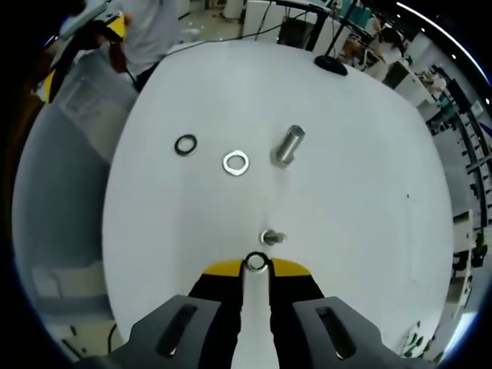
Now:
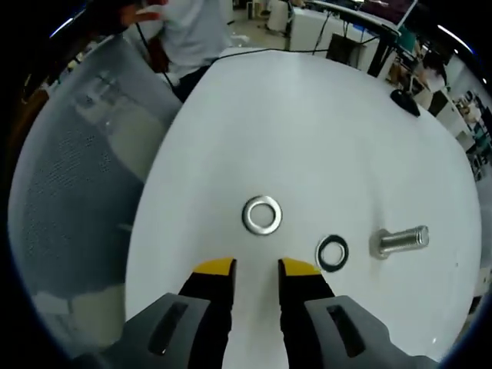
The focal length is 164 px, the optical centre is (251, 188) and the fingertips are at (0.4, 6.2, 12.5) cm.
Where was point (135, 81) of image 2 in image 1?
[106, 83]
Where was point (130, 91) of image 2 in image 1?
[102, 91]
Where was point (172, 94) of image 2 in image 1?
[133, 88]
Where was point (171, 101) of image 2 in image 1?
[132, 94]
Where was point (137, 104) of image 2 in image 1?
[108, 98]
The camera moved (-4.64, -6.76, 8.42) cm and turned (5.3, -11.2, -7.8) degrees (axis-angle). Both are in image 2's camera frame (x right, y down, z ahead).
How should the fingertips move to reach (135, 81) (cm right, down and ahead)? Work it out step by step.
Same point in image 1: (106, 83)
Lens distortion: too large to triangulate
Estimated depth ≈ 14.0 cm
Right of the camera ≈ -15.3 cm
Down from the camera ≈ -14.1 cm
Offset = (right, down, depth) - fingertips = (-15.3, -14.1, 14.0) - (0.4, 6.2, 12.5) = (-15.7, -20.3, 1.5) cm
If I closed now, would that point be between the fingertips? no
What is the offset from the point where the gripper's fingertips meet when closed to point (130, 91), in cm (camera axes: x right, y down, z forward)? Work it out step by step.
Same point in image 1: (102, 91)
Lens distortion: too large to triangulate
Estimated depth ≈ 14.1 cm
Right of the camera ≈ -15.8 cm
Down from the camera ≈ -12.6 cm
Offset = (right, down, depth) - fingertips = (-15.8, -12.6, 14.1) - (0.4, 6.2, 12.5) = (-16.2, -18.8, 1.6) cm
If I closed now, would that point be between the fingertips? no
